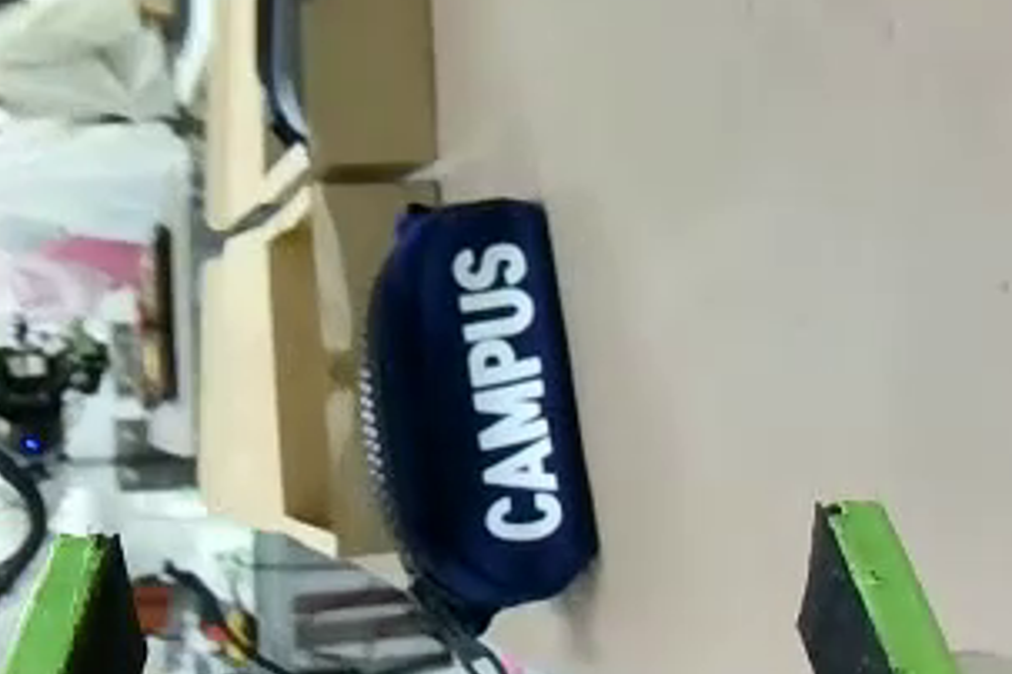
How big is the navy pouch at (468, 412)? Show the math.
True size ≈ 20.1 cm
Endpoints: (436, 209), (500, 607)
Size in the image = √((500 - 436)² + (607 - 209)²) = 403 px
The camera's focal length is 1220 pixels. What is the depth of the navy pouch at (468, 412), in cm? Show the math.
Depth = focal length · true size / size in the image = 1220 · 20.1 / 403 = 60.8 cm
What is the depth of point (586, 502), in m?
0.574
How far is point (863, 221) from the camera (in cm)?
36.7
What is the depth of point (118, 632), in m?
0.129
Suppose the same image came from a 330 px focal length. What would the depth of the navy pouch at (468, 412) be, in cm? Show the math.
Depth = focal length · true size / size in the image = 330 · 20.1 / 403 = 16.5 cm
